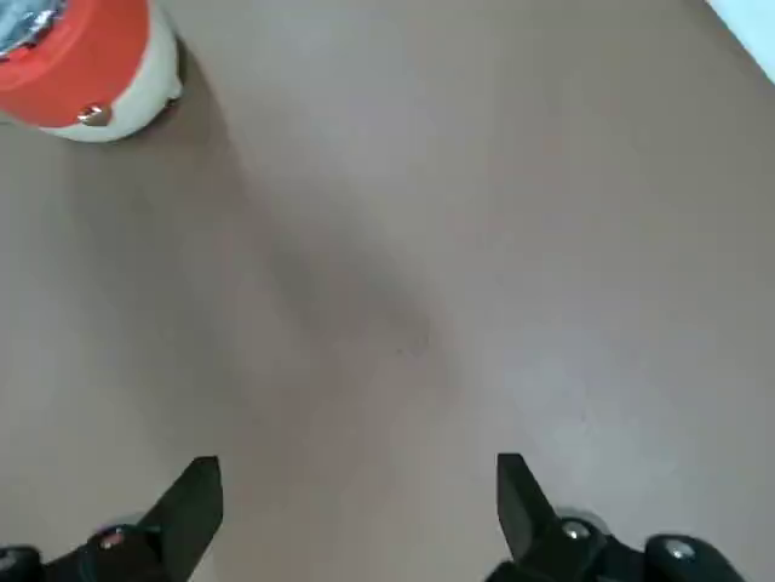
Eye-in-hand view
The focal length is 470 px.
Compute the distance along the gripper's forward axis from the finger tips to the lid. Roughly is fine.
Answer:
approx. 22 centimetres
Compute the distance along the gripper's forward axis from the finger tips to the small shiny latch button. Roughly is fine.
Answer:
approx. 28 centimetres
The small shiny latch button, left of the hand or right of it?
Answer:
left
